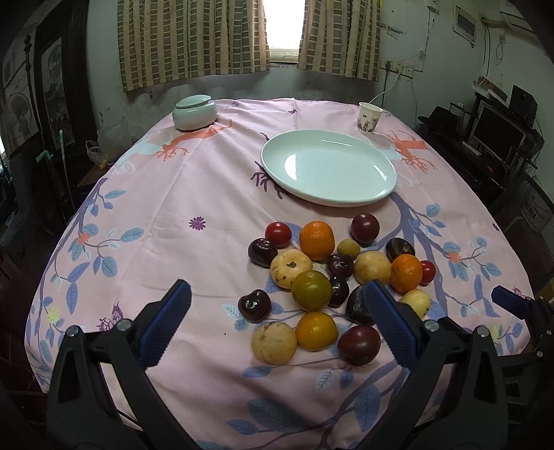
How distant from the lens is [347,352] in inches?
6.13

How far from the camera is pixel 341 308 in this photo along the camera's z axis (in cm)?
20.9

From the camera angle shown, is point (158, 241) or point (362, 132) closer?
point (158, 241)

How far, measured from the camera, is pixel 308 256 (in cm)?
24.6

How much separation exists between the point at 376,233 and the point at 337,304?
11.4 centimetres

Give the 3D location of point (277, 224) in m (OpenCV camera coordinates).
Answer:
(0.000, 0.006, 0.264)

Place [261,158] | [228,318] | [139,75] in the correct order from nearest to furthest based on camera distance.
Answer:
[228,318] → [261,158] → [139,75]

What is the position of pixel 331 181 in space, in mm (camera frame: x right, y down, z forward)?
(96, -68, 363)

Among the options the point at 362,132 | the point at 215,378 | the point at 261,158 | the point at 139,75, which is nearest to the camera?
the point at 215,378

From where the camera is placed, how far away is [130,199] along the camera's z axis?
325 mm

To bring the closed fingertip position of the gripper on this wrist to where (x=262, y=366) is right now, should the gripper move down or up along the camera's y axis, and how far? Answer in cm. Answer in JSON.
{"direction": "down", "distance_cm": 9.8}

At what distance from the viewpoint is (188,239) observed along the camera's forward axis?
27.3 centimetres

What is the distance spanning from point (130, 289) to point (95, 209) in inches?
8.34

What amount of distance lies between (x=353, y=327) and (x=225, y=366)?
12.5 centimetres

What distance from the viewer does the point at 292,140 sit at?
440mm

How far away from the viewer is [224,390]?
138 mm

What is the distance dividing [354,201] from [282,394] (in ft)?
0.82

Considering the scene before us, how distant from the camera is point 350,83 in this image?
104.5 cm

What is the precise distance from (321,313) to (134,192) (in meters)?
0.38

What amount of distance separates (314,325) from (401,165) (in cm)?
42.3

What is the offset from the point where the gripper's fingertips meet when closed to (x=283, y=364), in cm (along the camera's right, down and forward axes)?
(0.6, 9.8, 3.2)

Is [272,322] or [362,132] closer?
[272,322]

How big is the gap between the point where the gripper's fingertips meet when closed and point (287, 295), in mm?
103

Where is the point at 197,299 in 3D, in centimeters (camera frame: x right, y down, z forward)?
(-8.8, 8.9, 21.3)

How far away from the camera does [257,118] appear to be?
58.5 cm

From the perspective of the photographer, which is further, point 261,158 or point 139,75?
point 139,75

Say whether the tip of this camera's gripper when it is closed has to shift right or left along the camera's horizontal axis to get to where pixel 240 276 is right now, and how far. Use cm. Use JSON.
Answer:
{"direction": "left", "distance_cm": 4.2}
